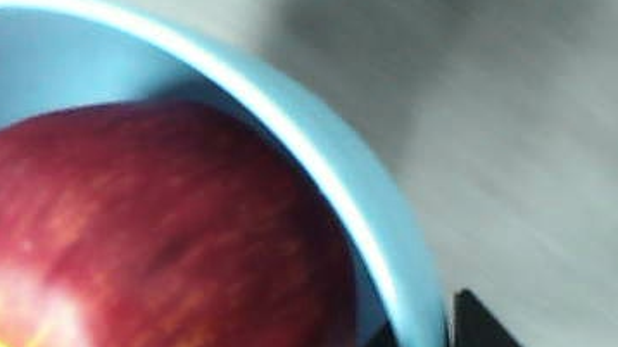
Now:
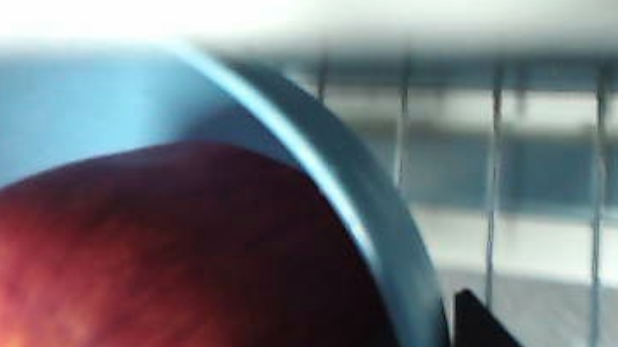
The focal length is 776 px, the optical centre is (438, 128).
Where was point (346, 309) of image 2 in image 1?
moved
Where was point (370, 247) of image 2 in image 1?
moved
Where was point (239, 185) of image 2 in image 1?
moved
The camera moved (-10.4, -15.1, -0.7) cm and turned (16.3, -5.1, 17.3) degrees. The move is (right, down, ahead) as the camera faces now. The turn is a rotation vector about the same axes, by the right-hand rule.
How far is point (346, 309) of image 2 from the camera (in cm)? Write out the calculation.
In image 1: it moved, so can't triangulate
Estimated depth: about 10.2 cm
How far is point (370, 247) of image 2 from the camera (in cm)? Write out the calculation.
In image 1: it moved, so can't triangulate
Estimated depth: about 8.7 cm
